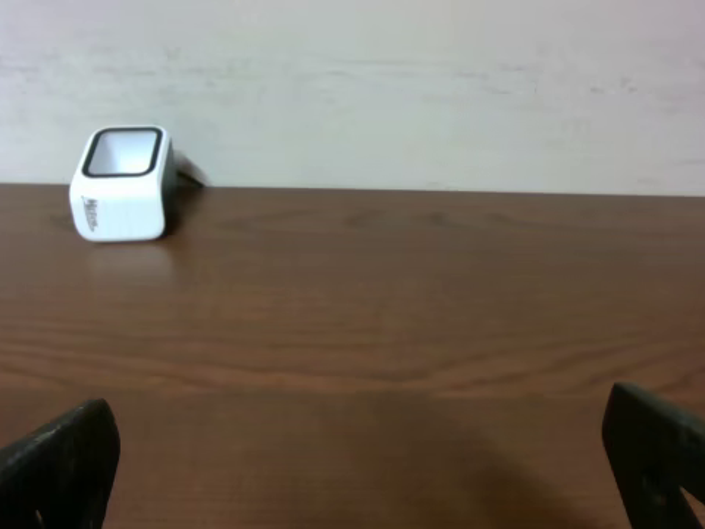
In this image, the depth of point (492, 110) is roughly 541 millimetres.
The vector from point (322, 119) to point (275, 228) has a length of 147 millimetres.
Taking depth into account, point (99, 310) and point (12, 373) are 76 millimetres apart.
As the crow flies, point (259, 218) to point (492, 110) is 291 millimetres.
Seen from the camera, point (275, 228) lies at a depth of 505 millimetres.
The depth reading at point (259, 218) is 525 millimetres.
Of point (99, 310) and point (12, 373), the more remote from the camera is point (99, 310).
